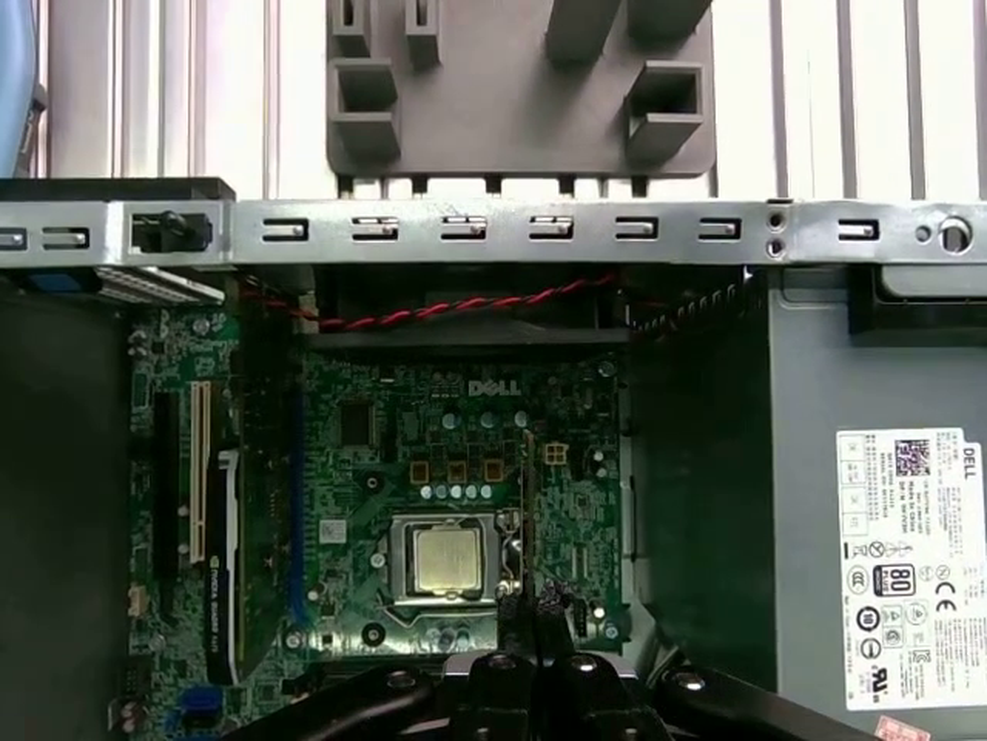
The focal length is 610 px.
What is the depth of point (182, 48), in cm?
32.0
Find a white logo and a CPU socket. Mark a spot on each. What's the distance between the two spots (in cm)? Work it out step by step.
White logo: at (478, 386), depth: about 30.7 cm
CPU socket: at (443, 554), depth: about 29.8 cm
Offset in the image plane: about 8.4 cm
Depth offset = 30.7 - 29.8 = 0.9 cm
Straight-line distance = sqrt(offset in the image plane^2 + depth offset^2) = sqrt(8.4^2 + 0.9^2) = 8.4 cm
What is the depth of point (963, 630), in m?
0.170
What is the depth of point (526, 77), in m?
0.323
